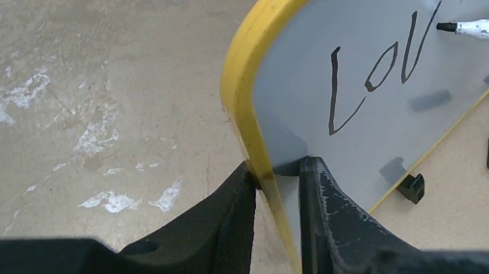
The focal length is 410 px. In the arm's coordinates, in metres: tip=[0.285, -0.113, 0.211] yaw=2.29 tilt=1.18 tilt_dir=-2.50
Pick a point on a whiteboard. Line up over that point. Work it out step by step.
Whiteboard: at (370, 82)
Spot straight below the gripper: (284, 163)
Error right in the image ≈ 0.027 m
Error up in the image ≈ 0.026 m
Image right, in the arm's axes = (cos(yaw), sin(yaw)) = (cos(2.29), sin(2.29)) = (-0.659, 0.752)
Image up, in the arm's axes = (-sin(yaw), cos(yaw)) = (-0.752, -0.659)
Move = error right · image right + error up · image up = 0.027 · (-0.659, 0.752) + 0.026 · (-0.752, -0.659) = (-0.037, 0.003) m
Target = tip + move = (0.285, -0.113) + (-0.037, 0.003) = (0.248, -0.110) m
Length of the move = √((-0.037)² + 0.003²) = 0.037 m
Lined up already (within 0.02 m)? 0.037 ≥ 0.02, so no
